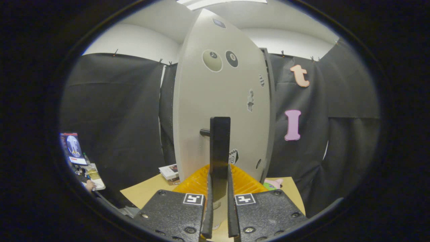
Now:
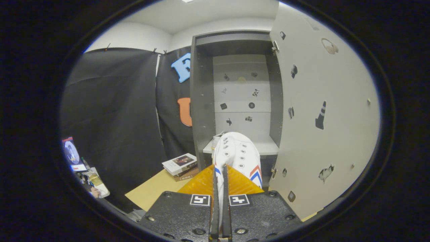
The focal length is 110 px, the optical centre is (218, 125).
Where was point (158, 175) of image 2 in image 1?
[153, 178]
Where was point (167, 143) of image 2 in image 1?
[166, 151]
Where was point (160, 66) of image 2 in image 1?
[165, 77]
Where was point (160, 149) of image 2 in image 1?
[159, 155]
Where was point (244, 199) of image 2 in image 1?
on the gripper
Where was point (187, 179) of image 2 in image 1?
[178, 184]
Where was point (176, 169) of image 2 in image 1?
[170, 174]
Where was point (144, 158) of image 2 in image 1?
[144, 161]
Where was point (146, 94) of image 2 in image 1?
[150, 104]
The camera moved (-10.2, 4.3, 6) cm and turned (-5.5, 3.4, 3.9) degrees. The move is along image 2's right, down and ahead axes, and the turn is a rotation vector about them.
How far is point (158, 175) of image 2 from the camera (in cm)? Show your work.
Same point in image 1: (153, 178)
Lens distortion: too large to triangulate
Depth by eye ≈ 67.2 cm
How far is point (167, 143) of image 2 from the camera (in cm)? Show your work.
Same point in image 1: (166, 151)
Lens distortion: too large to triangulate
Depth by eye ≈ 111.4 cm
